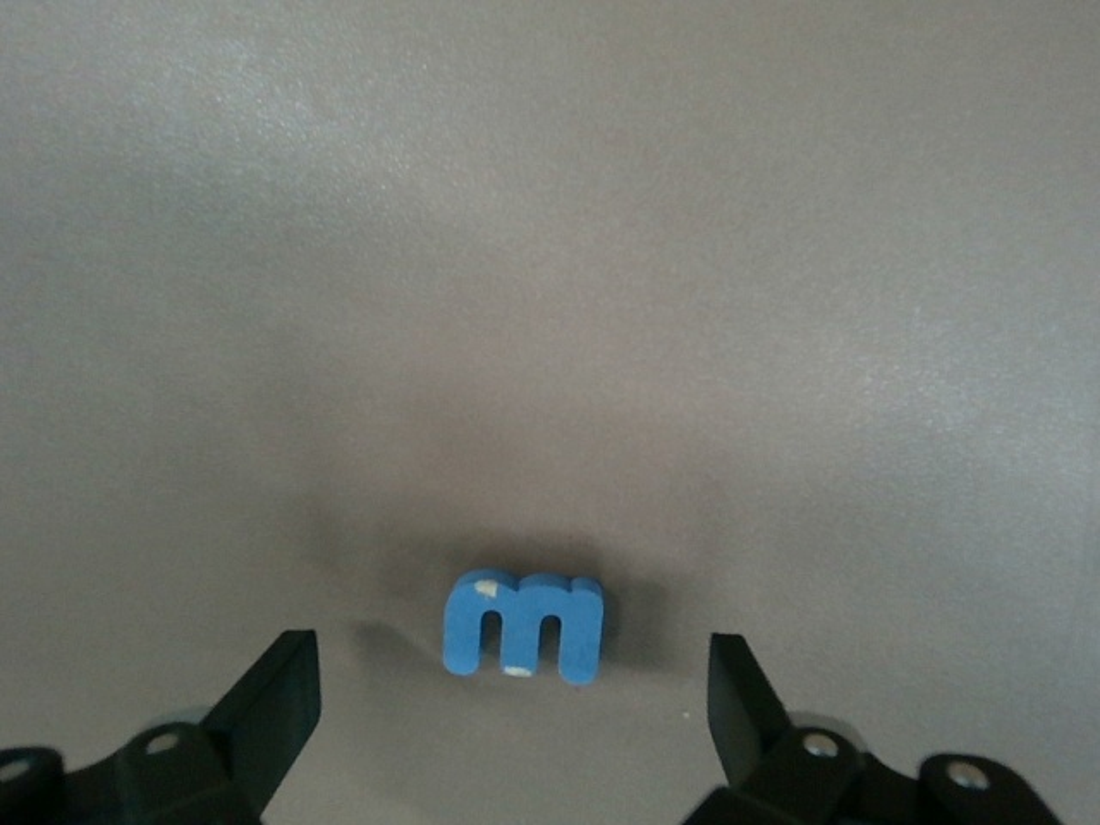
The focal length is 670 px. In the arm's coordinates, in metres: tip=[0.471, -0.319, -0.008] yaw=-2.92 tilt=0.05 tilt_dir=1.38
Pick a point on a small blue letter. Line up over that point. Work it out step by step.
Small blue letter: pixel (528, 600)
Going straight down, the gripper lands at: (513, 671)
Error right in the picture ≈ 0.005 m
Error up in the picture ≈ 0.023 m
Picture right, in the arm's axes = (cos(yaw), sin(yaw)) = (cos(-2.92), sin(-2.92)) = (-0.976, -0.220)
Picture up, in the arm's axes = (-sin(yaw), cos(yaw)) = (0.220, -0.976)
Move = error right * picture right + error up * picture up = 0.005 * (-0.976, -0.220) + 0.023 * (0.220, -0.976) = (0.000, -0.024) m
Goal = tip + move = (0.471, -0.319) + (0.000, -0.024) = (0.471, -0.343) m
Distance to move = sqrt(0.000^2 + (-0.024)^2) = 0.024 m
Lined up to begin with (within 0.02 m)? 0.024 >= 0.02, so no
